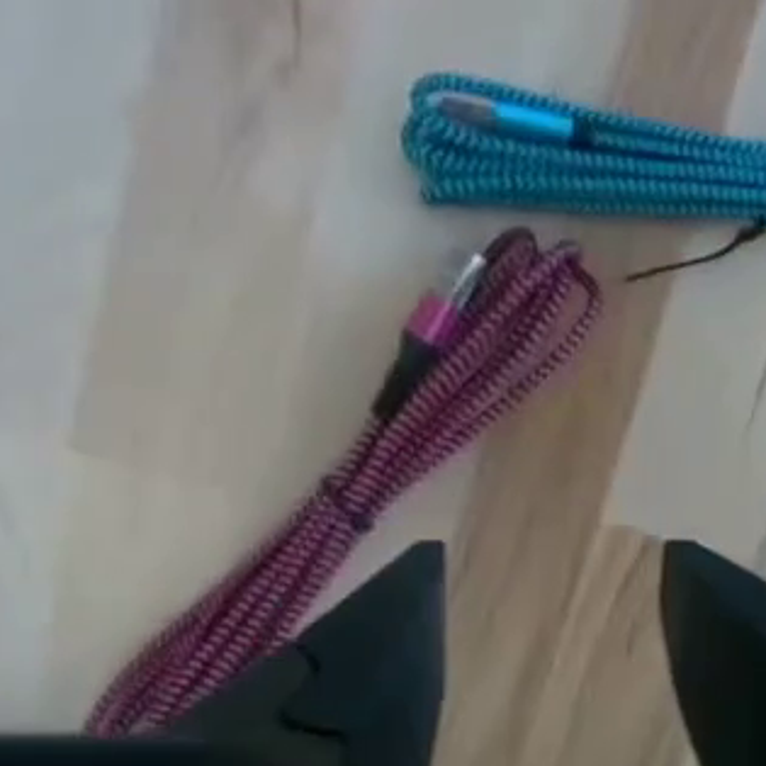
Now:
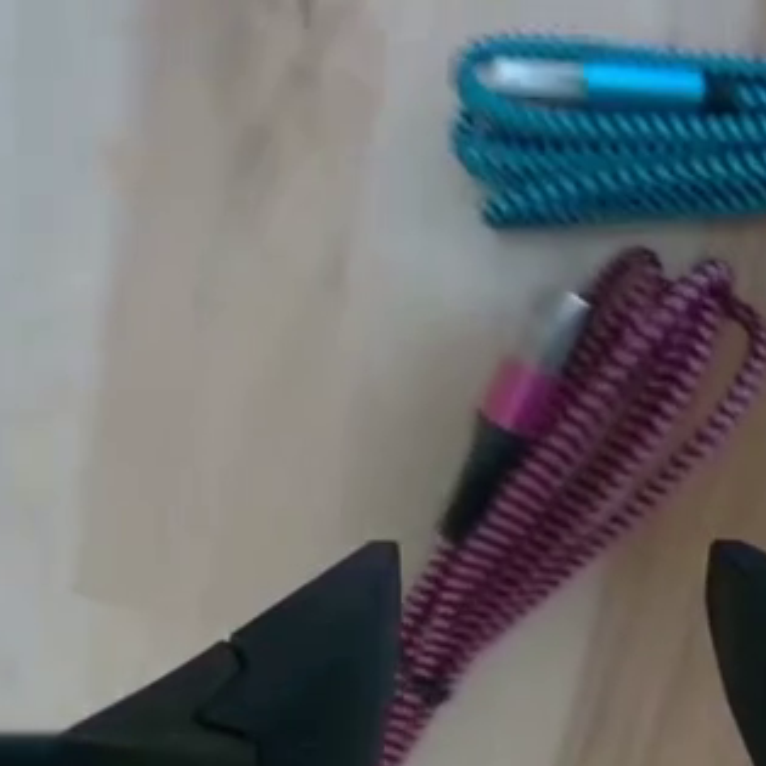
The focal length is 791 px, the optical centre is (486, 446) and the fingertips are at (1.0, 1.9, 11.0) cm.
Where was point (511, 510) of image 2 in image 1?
[425, 398]
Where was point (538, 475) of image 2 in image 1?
[446, 376]
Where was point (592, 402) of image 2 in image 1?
[485, 329]
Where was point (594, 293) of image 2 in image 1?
[491, 255]
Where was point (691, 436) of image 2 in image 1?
[548, 356]
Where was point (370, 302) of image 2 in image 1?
[327, 244]
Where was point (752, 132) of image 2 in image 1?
[600, 162]
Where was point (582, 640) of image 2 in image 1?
[465, 487]
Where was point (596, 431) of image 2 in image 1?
[486, 349]
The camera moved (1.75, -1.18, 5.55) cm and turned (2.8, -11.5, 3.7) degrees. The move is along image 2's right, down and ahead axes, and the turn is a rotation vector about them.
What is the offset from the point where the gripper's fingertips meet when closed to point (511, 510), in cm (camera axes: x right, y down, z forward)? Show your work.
In image 1: (425, 398)
Lens distortion: small
Corrected for the turn = (425, 398) rotated by (-2.8, 11.5, -3.7) degrees = (583, 436)
Disparity in y = 436 - 510 = -74 px
Pixels from centre = 436 - 446 = -10 px
Depth = (focal length · move down - pixels from centre · move ahead) / disparity = (791 · (-1.18) - (-10) · 5.55) / (-74) = (-933.38 - (-55.5)) / (-74) = -877.88 / (-74) = 11.9 cm
Right of the camera = (x - centre x) · depth / focal length = (511 - 486) · 11.9 / 791 = 0.4 cm
Down from the camera = (y - centre y) · depth / focal length = (510 - 446) · 11.9 / 791 = 1.0 cm
Offset = (right, down, depth) - fingertips = (0.4, 1.0, 11.9) - (1.0, 1.9, 11.0) = (-0.6, -0.9, 0.9) cm
Would the fingertips close on that exact spot? maybe
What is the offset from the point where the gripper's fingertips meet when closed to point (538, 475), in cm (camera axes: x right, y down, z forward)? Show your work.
In image 1: (446, 376)
Lens distortion: small
Corrected for the turn = (446, 376) rotated by (-2.8, 11.5, -3.7) degrees = (602, 412)
Disparity in x = 602 - 538 = 64 px
Pixels from centre = 602 - 486 = 116 px
Depth = (focal length · move right - pixels from centre · move ahead) / disparity = (791 · 1.75 - 116 · 5.55) / 64 = (1384.25 - 643.8) / 64 = 740.45 / 64 = 11.6 cm
Right of the camera = (x - centre x) · depth / focal length = (538 - 486) · 11.6 / 791 = 0.8 cm
Down from the camera = (y - centre y) · depth / focal length = (475 - 446) · 11.6 / 791 = 0.4 cm
Offset = (right, down, depth) - fingertips = (0.8, 0.4, 11.6) - (1.0, 1.9, 11.0) = (-0.2, -1.5, 0.6) cm
Would the fingertips close on that exact spot? maybe
